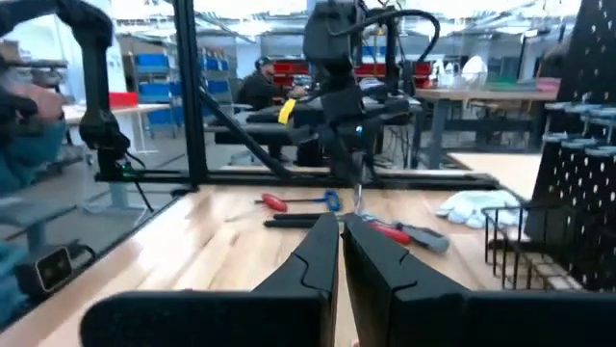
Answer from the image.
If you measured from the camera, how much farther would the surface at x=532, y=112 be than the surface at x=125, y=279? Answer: The depth of the surface at x=532, y=112 minus the depth of the surface at x=125, y=279 comes out to 2.764 metres.
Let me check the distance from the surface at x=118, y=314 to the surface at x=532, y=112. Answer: In the real scene, the surface at x=118, y=314 and the surface at x=532, y=112 are separated by 3.939 metres, point to point.
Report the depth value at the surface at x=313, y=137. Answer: Looking through the camera, the surface at x=313, y=137 is about 0.478 metres away.
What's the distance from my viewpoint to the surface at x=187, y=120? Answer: In this image, the depth of the surface at x=187, y=120 is roughly 0.743 metres.
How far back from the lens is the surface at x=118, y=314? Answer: The surface at x=118, y=314 is at a depth of 0.035 metres.
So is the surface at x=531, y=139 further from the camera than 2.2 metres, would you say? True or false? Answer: True
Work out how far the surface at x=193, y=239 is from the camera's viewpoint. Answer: The camera sees the surface at x=193, y=239 at a depth of 0.516 metres.
